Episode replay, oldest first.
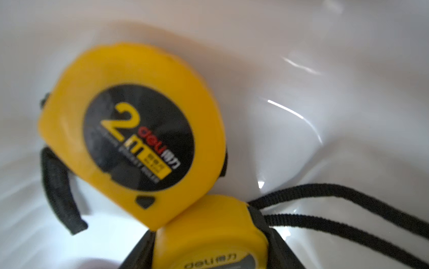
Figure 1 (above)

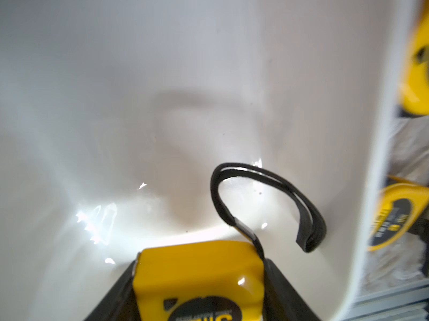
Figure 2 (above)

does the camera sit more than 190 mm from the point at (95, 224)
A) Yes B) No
B) No
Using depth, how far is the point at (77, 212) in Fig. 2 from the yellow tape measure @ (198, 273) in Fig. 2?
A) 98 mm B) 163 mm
A) 98 mm
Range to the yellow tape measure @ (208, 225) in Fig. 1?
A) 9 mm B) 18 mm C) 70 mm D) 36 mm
C) 70 mm
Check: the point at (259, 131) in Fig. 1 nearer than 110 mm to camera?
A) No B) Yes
B) Yes
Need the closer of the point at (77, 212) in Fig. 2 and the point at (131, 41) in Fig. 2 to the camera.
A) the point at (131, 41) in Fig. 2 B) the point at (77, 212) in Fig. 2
A) the point at (131, 41) in Fig. 2
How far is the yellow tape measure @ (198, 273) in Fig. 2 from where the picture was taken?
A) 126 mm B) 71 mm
B) 71 mm
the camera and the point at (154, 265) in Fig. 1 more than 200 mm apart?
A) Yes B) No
B) No
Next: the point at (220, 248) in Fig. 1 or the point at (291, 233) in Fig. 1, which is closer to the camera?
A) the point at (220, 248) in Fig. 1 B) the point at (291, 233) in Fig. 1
A) the point at (220, 248) in Fig. 1
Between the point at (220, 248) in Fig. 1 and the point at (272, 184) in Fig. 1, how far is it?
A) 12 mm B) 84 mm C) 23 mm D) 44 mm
D) 44 mm
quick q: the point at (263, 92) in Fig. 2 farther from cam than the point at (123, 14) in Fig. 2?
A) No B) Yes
B) Yes
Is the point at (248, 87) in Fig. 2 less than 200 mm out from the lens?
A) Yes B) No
A) Yes
